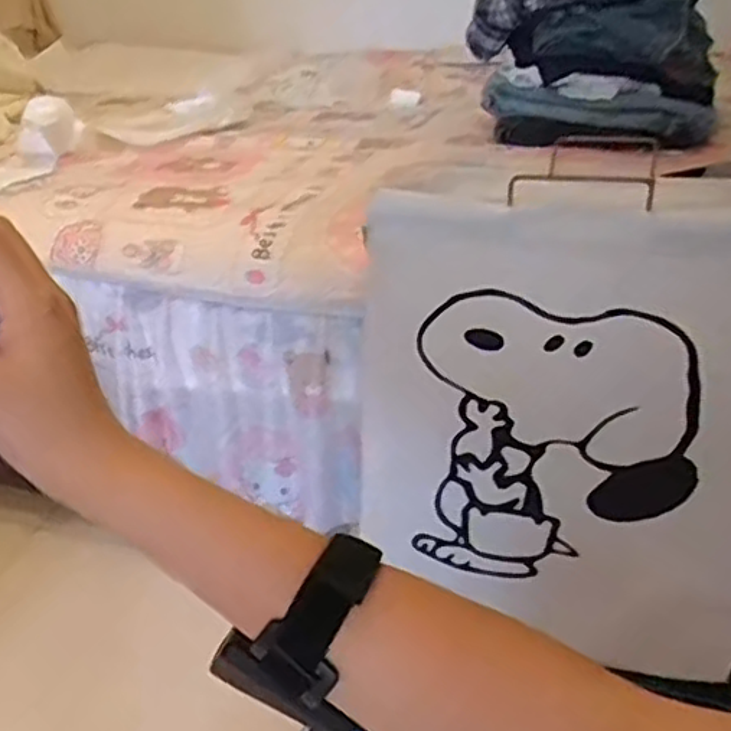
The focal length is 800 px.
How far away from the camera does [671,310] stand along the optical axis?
2.140 ft

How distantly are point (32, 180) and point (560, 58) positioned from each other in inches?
30.91

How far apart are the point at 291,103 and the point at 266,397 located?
769mm

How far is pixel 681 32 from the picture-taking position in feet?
3.58

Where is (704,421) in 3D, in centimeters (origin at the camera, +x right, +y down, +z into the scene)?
(27.3, 4.6, 68.0)

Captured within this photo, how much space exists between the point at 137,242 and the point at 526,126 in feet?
1.96

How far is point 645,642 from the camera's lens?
765 mm

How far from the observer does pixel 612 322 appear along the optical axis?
67.5 centimetres

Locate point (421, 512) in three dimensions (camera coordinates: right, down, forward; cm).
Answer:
(5.3, 14.4, 78.8)

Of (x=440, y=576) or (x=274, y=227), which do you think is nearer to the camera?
(x=440, y=576)

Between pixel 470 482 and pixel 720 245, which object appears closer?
pixel 720 245

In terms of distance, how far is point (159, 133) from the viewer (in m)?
1.39

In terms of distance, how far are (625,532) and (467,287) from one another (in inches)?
10.54

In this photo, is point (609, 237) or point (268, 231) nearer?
point (609, 237)

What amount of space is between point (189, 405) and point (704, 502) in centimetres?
63.4

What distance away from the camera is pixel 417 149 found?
1.18 metres

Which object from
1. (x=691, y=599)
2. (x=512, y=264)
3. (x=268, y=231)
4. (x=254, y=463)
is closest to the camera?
(x=512, y=264)

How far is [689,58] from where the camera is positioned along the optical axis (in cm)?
109.9

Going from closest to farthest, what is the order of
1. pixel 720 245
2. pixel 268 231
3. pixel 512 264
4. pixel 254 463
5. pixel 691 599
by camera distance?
pixel 720 245 → pixel 512 264 → pixel 691 599 → pixel 268 231 → pixel 254 463

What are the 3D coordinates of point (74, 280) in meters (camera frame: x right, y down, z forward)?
(-0.388, -0.113, 1.034)

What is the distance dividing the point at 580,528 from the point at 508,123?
0.70 meters

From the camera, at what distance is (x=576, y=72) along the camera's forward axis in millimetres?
1117

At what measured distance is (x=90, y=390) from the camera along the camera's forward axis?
33.4 cm
